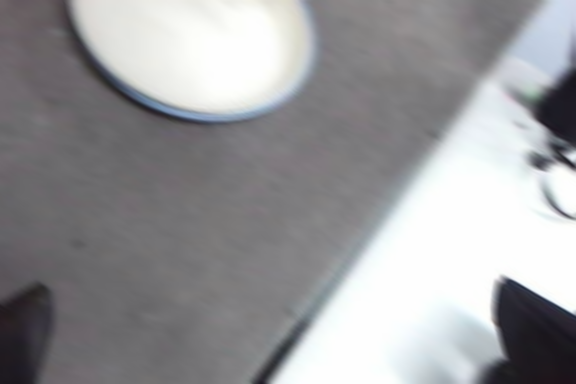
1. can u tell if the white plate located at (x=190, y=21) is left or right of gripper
left
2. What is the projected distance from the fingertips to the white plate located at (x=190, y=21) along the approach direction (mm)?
440
